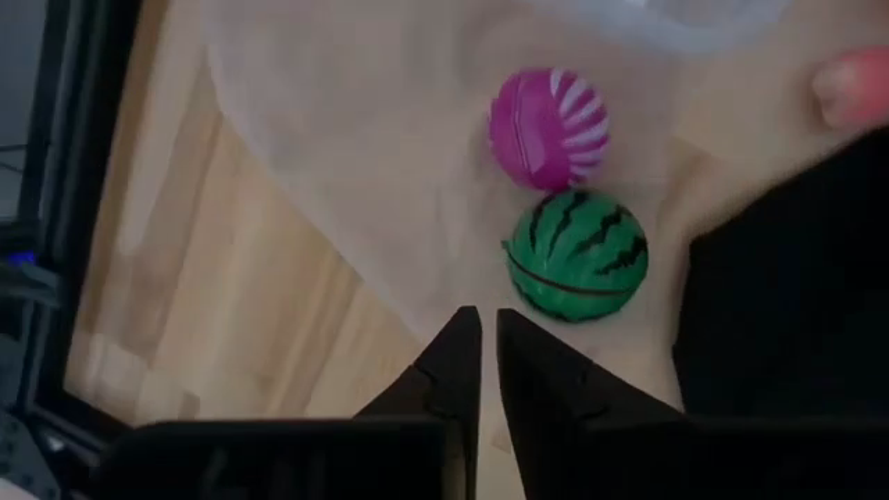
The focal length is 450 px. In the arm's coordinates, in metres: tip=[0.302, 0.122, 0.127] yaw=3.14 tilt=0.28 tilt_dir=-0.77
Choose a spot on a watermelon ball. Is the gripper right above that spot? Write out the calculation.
Watermelon ball: pixel (575, 249)
Spot straight below the gripper: (515, 263)
Error right in the picture: about 0.026 m
Error up in the picture: about 0.009 m
Picture right, in the arm's axes = (cos(yaw), sin(yaw)) = (cos(3.14), sin(3.14)) = (-1.000, 0.002)
Picture up, in the arm's axes = (-sin(yaw), cos(yaw)) = (-0.002, -1.000)
Move = error right * picture right + error up * picture up = 0.026 * (-1.000, 0.002) + 0.009 * (-0.002, -1.000) = (-0.026, -0.009) m
New position = tip + move = (0.302, 0.122) + (-0.026, -0.009) = (0.276, 0.113) m
Distance to move = sqrt((-0.026)^2 + (-0.009)^2) = 0.028 m
Lined up (within 0.02 m)? 0.028 >= 0.02, so no
